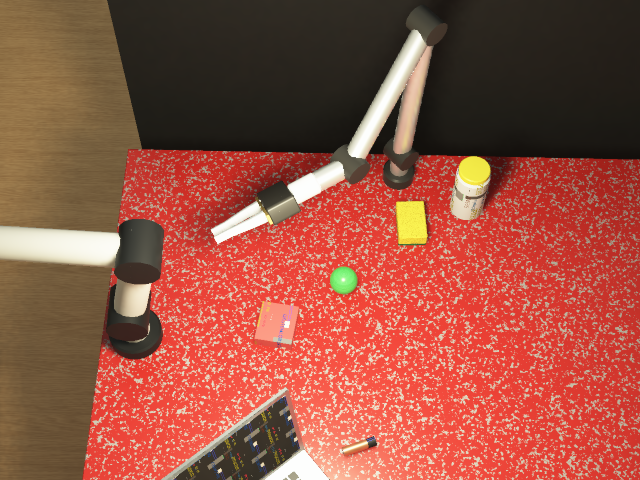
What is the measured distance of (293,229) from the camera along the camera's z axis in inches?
88.63

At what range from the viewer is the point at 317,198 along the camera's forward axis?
229.2 cm

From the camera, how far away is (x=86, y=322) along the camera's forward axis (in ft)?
9.81

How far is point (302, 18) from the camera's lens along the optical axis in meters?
2.19

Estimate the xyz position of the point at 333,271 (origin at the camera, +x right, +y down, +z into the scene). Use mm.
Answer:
(27, 64, 2151)

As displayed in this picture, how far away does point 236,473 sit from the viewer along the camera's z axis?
1.88m

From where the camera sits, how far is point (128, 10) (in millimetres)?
2175

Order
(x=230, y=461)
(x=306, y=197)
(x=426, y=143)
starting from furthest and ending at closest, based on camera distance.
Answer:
1. (x=426, y=143)
2. (x=306, y=197)
3. (x=230, y=461)

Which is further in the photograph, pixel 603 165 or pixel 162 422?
pixel 603 165

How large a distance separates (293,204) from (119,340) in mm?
460

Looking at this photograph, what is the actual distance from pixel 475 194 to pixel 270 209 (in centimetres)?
48.5

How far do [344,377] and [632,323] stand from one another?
595mm

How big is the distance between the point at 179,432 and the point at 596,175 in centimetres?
105.7

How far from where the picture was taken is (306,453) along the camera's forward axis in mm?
1986

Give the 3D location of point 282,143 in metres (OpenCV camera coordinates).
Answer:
(-0.091, -0.233, 2.562)

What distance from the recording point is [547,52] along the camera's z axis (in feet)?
7.41

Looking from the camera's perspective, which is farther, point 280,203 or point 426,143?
point 426,143
